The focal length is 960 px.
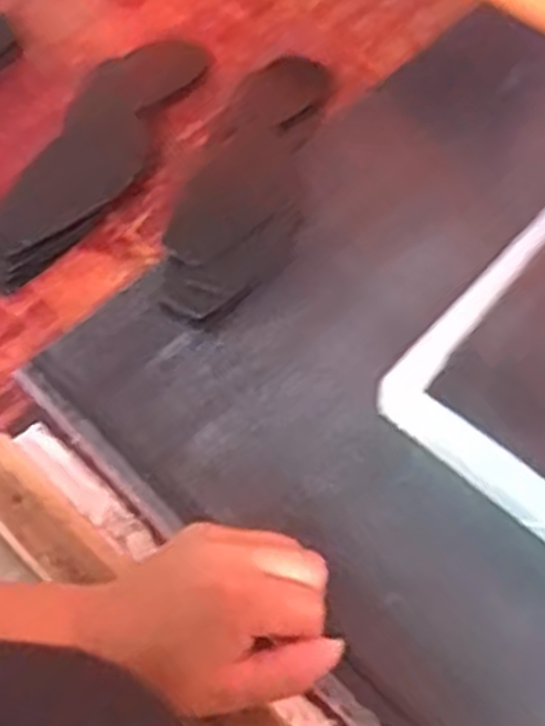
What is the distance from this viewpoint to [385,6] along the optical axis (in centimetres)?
68.4

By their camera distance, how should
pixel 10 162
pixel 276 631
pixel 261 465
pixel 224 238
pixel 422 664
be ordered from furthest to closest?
pixel 10 162, pixel 224 238, pixel 261 465, pixel 422 664, pixel 276 631

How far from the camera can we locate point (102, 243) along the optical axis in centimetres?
59.6

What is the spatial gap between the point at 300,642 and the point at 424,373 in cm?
14.7

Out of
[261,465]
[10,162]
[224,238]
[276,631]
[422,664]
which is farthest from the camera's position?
[10,162]

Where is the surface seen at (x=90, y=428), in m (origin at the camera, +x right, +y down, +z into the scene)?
(-0.098, 0.034, 0.531)

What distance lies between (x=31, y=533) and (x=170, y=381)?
4.25 inches

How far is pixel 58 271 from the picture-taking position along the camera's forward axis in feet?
1.927

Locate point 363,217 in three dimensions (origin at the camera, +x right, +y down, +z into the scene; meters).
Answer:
(0.056, -0.090, 0.583)

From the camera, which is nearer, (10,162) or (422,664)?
(422,664)

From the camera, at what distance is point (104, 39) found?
2.263ft

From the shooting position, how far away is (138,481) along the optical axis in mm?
514

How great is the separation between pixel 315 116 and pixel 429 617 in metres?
0.329

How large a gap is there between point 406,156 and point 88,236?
207 mm

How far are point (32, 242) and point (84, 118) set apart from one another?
0.319ft

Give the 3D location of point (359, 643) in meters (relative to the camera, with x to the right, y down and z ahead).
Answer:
(0.042, 0.132, 0.461)

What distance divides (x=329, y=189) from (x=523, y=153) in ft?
0.421

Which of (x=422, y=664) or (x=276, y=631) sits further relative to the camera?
(x=422, y=664)

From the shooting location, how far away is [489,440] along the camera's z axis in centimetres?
47.7

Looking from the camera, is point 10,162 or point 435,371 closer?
point 435,371

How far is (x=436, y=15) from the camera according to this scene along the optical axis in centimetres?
66.3

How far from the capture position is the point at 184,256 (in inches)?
22.24

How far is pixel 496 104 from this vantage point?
62.4cm
